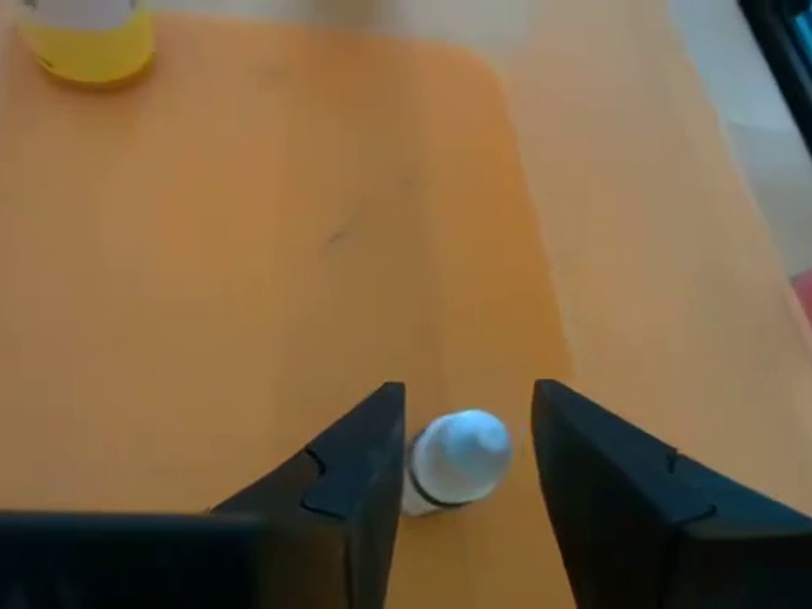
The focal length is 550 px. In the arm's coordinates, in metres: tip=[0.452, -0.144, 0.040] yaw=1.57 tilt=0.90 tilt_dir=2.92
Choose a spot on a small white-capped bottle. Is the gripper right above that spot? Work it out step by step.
Small white-capped bottle: at (454, 459)
Spot straight below the gripper: (454, 406)
Error right in the picture: about -0.001 m
Error up in the picture: about -0.010 m
Picture right, in the arm's axes = (cos(yaw), sin(yaw)) = (cos(1.57), sin(1.57)) = (0.001, 1.000)
Picture up, in the arm's axes = (-sin(yaw), cos(yaw)) = (-1.000, 0.001)
Move = error right * picture right + error up * picture up = -0.001 * (0.001, 1.000) + (-0.010) * (-1.000, 0.001) = (0.010, -0.001) m
New position = tip + move = (0.452, -0.144) + (0.010, -0.001) = (0.462, -0.145) m
Length of the move = sqrt(0.010^2 + (-0.001)^2) = 0.010 m
Lined up (within 0.02 m)? 0.010 < 0.02, so yes
